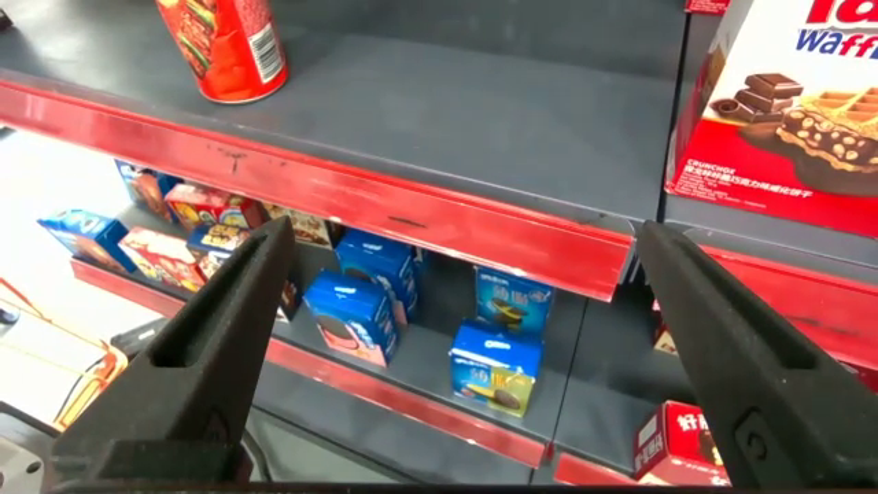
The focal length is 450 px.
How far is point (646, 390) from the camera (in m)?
0.620
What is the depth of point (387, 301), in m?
0.624
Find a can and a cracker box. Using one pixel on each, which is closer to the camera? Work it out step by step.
Can: pixel (224, 33), depth ≈ 28.7 cm
Cracker box: pixel (89, 233), depth ≈ 82.4 cm
Compare the depths: 28.7 < 82.4
Answer: can
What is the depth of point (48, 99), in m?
0.345
